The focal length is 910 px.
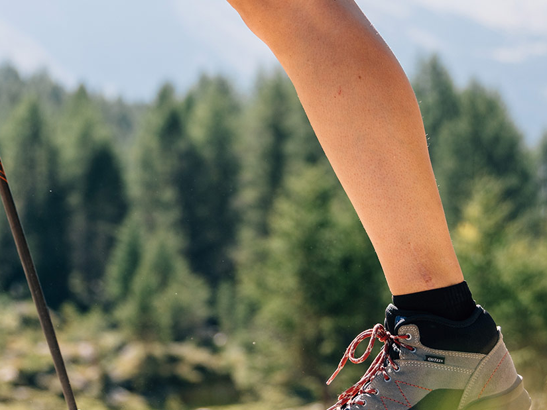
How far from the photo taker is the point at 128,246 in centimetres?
3871

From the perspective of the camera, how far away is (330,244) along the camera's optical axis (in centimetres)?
2632

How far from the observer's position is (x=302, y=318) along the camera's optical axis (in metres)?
26.5

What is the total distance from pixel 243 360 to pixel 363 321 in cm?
927

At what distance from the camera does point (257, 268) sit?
100ft

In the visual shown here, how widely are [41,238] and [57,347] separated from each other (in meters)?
41.4

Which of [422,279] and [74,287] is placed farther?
[74,287]

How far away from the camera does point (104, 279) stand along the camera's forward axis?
43.8 metres

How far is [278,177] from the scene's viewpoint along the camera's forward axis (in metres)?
41.8

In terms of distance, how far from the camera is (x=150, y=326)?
116ft

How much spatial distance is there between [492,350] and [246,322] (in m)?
35.5

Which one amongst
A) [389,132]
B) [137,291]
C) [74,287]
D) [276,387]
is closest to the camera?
[389,132]

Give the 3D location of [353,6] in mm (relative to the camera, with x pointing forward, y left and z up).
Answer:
(1444, -126, 315)

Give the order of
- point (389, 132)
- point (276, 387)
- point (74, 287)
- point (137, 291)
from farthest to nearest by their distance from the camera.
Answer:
point (74, 287), point (137, 291), point (276, 387), point (389, 132)

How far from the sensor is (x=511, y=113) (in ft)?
144

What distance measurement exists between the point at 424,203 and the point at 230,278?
133ft

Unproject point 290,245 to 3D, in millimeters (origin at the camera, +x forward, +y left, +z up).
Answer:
(27153, -496, -1205)

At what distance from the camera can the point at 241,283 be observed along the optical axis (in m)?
36.0

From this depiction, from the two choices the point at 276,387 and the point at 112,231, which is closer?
the point at 276,387

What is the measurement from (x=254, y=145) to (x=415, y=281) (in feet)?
135

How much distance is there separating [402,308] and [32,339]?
1464 inches

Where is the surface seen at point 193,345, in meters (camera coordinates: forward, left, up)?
(37.63, 3.31, -5.80)

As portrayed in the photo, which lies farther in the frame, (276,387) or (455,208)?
(455,208)
